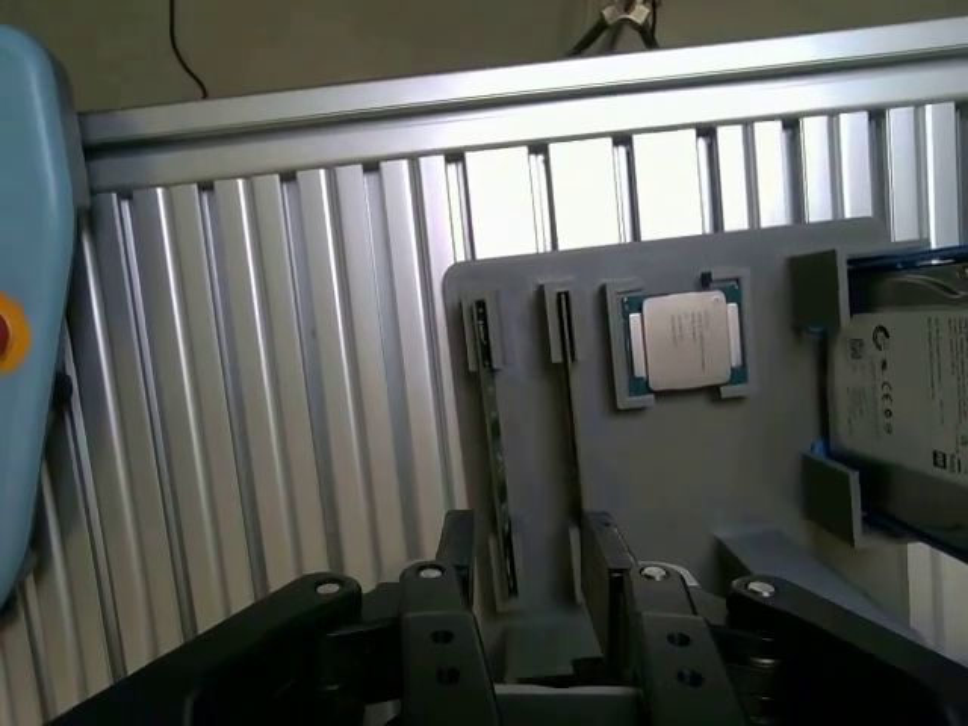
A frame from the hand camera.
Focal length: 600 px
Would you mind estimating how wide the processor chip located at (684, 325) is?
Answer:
0.04 metres.
